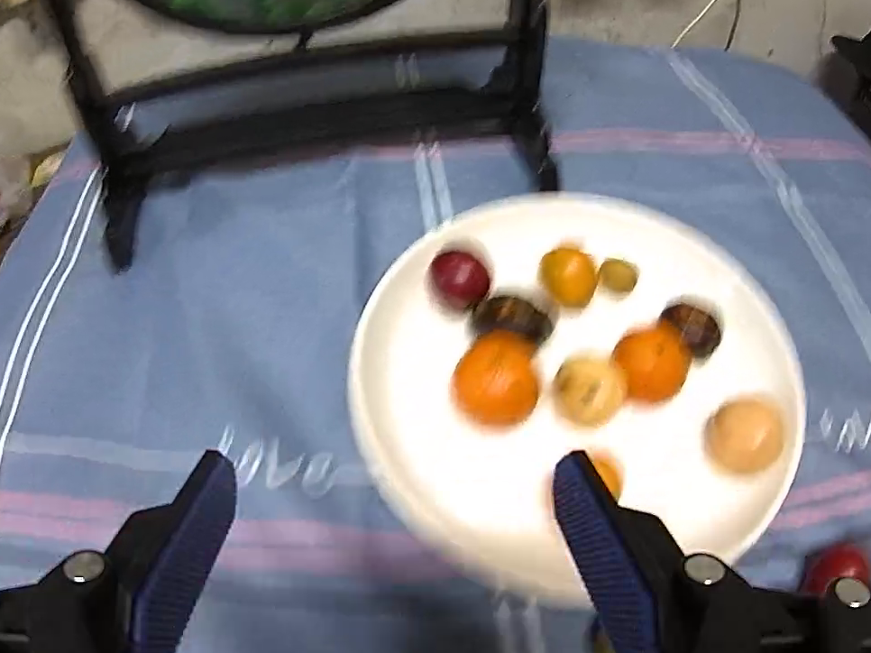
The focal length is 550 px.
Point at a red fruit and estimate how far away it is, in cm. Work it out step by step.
Position in the image: (460, 280)
Endpoints: (438, 254), (478, 302)
Apparent size = √((478 - 438)² + (302 - 254)²) = 62 px
True size ≈ 3.5 cm
Depth = focal length · true size / apparent size = 550 · 3.5 / 62 = 31.0 cm
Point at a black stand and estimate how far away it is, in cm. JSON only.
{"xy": [505, 104], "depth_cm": 42.2}
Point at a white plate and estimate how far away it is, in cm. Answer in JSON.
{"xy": [470, 487], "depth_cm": 26.2}
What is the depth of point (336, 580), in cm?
23.7
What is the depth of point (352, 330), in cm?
32.8
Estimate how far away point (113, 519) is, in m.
0.255
